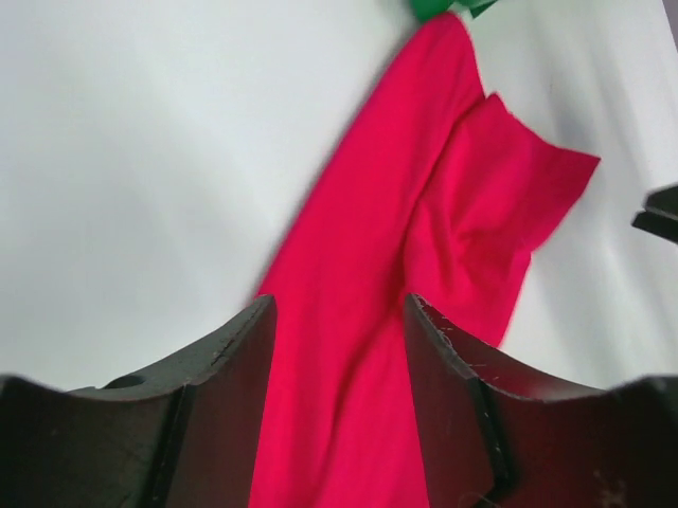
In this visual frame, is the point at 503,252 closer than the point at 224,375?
No

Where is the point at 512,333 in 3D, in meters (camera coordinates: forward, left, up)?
(0.362, -0.154, -0.074)

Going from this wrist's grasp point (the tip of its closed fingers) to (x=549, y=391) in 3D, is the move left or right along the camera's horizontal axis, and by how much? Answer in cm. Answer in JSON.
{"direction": "right", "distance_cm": 3.6}

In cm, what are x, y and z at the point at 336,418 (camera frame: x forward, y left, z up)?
(27.7, 0.2, -11.4)

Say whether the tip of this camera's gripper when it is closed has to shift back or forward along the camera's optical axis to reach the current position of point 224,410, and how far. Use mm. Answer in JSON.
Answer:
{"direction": "back", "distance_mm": 62}

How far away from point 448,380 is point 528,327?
0.320m

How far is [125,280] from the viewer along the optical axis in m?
0.223

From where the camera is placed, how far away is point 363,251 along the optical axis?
29.3cm

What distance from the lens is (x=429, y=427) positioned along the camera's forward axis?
0.110 meters

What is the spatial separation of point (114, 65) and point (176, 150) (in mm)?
53

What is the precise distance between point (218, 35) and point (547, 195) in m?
0.297

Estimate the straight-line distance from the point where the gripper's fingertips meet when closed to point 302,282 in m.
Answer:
0.116

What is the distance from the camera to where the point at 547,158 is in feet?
1.216

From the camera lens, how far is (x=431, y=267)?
31.3 centimetres

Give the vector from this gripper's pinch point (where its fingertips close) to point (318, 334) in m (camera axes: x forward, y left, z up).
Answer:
(0.122, 0.011, -0.038)

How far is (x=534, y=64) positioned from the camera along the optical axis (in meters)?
0.395

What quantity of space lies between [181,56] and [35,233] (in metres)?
0.124

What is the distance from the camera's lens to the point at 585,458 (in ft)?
0.147

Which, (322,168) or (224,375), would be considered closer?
(224,375)

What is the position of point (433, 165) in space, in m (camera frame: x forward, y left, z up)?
(0.331, -0.076, 0.068)

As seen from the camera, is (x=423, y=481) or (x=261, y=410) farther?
(x=423, y=481)

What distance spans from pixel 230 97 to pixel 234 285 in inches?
4.43

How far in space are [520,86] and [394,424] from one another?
0.321m

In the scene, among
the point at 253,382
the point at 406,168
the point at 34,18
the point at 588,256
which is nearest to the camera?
the point at 253,382

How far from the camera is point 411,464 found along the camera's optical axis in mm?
302

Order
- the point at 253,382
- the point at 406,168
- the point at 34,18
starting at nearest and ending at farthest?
the point at 253,382
the point at 34,18
the point at 406,168

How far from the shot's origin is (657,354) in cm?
46.6
